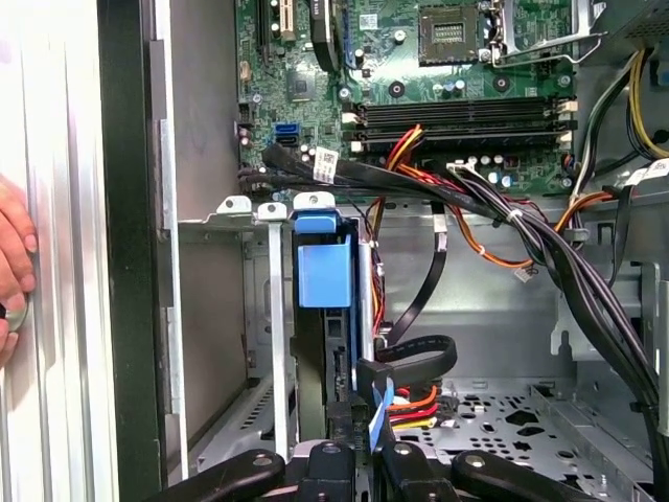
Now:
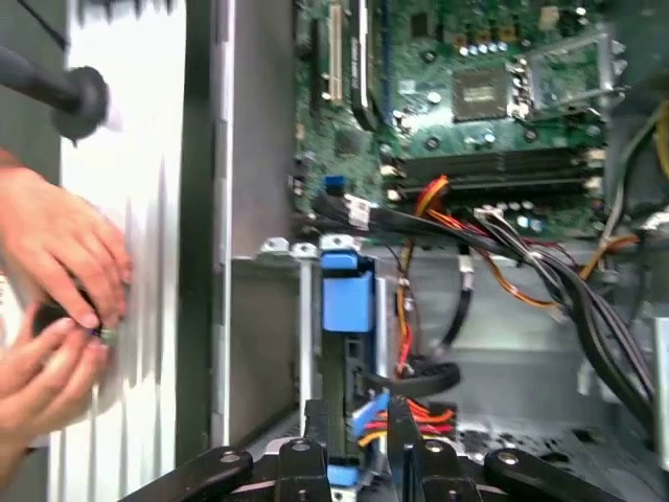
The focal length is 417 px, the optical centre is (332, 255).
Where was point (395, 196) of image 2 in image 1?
[358, 147]
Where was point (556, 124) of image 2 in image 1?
[528, 72]
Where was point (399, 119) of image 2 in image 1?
[360, 59]
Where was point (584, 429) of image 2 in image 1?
[544, 384]
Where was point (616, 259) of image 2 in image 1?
[584, 217]
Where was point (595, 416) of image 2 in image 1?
[556, 372]
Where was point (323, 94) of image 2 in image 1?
[272, 25]
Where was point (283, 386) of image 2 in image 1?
[237, 363]
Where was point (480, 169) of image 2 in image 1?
[449, 120]
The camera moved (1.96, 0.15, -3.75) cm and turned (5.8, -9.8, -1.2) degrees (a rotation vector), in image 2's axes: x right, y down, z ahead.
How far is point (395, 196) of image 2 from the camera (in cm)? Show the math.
In image 1: (358, 147)
Lens distortion: small
With the camera's turn undone = (358, 147) rotated by (-5.8, 9.8, 1.2) degrees = (432, 190)
Parallax in x = 432 - 395 = 37 px
Pixels from centre = 432 - 332 = 100 px
Depth = (focal length * move right - pixels from centre * move ahead) / parallax = (417 * 1.96 - 100 * (-3.75)) / 37 = (817.32 - (-375)) / 37 = 1192.32 / 37 = 32.2 cm
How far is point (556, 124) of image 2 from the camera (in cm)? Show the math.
In image 1: (528, 72)
Lens distortion: small
With the camera's turn undone = (528, 72) rotated by (-5.8, 9.8, 1.2) degrees = (617, 110)
Parallax in x = 617 - 556 = 61 px
Pixels from centre = 617 - 332 = 285 px
Depth = (focal length * move right - pixels from centre * move ahead) / parallax = (417 * 1.96 - 285 * (-3.75)) / 61 = (817.32 - (-1068.75)) / 61 = 1886.07 / 61 = 30.9 cm
